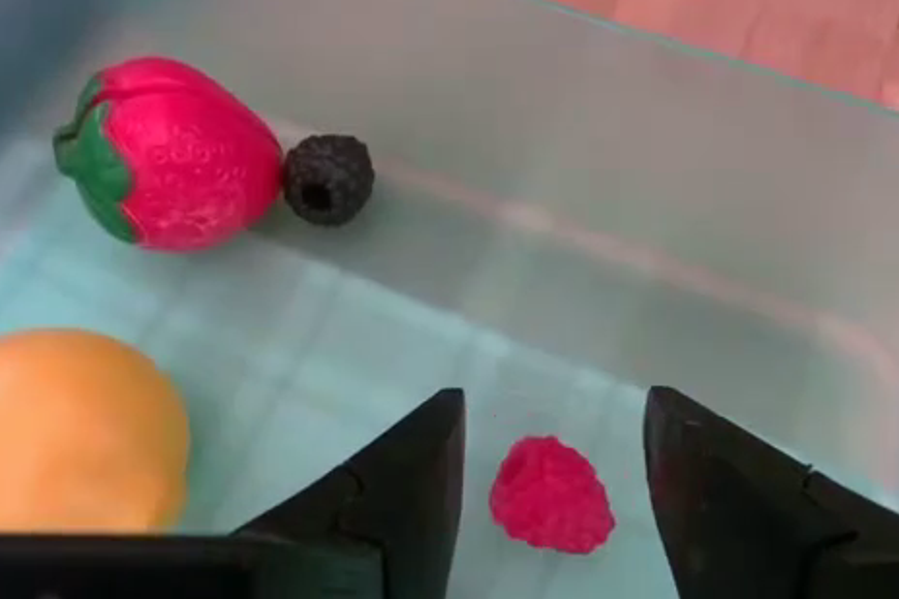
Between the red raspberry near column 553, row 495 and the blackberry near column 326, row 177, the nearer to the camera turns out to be the red raspberry.
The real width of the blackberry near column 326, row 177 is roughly 2.4 cm.
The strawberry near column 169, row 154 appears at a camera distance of 13.6 cm.
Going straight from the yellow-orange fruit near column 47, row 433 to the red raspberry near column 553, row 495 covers 9.5 cm.
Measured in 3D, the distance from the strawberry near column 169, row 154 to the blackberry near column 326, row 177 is 3.6 cm.
